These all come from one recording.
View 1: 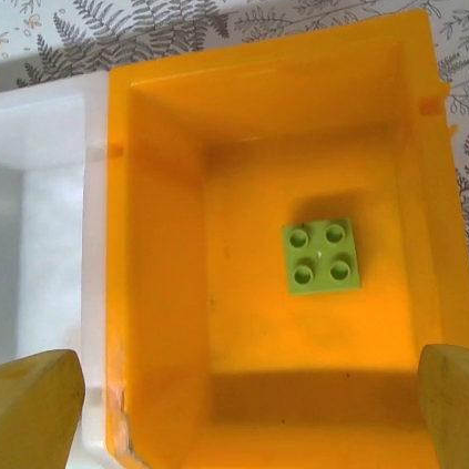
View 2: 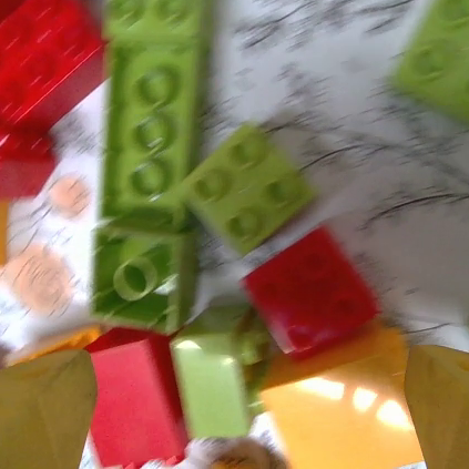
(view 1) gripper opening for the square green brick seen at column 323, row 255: 0.031 m.
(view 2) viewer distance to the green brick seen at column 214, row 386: 0.130 m.
